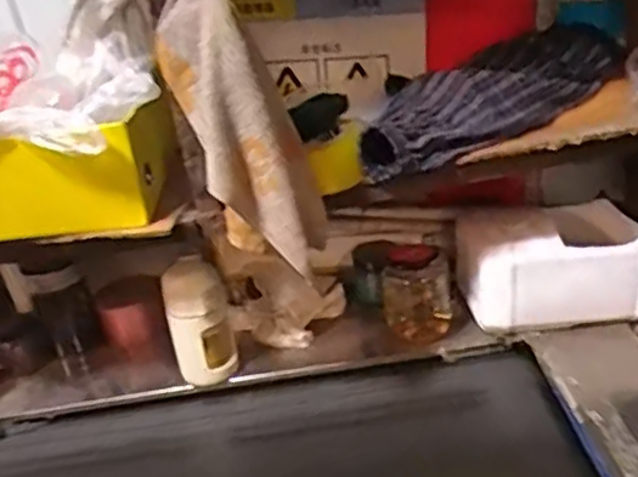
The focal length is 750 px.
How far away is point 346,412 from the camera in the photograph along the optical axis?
926 mm

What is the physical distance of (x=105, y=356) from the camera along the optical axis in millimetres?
1121

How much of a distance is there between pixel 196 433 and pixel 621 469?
1.630ft

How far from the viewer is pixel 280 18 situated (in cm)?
101.9

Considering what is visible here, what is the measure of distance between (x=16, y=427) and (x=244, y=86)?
1.893 ft

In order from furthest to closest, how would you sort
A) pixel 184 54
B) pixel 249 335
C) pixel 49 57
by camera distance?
1. pixel 249 335
2. pixel 49 57
3. pixel 184 54

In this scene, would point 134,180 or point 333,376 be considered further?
point 333,376

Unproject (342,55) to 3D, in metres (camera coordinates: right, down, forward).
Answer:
(0.033, -0.260, 1.061)

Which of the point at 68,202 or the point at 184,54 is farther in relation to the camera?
the point at 68,202

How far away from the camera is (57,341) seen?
1.10 meters

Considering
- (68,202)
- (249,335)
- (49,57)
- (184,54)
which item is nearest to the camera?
(184,54)

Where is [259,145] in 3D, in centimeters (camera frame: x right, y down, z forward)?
(-5.7, -9.0, 72.6)

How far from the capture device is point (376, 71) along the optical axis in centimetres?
106.5

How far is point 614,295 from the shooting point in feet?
3.19

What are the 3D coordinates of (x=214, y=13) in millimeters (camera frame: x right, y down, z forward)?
(-96, -208, 697)

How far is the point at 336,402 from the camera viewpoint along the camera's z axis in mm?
943

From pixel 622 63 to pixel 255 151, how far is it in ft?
1.82

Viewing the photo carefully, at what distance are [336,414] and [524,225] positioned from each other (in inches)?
14.57

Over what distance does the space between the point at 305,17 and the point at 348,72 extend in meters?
0.10

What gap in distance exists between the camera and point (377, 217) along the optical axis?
111.6 centimetres

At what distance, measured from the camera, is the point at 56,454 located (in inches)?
36.98

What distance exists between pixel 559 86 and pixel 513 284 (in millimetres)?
258

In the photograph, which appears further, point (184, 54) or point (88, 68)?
point (88, 68)
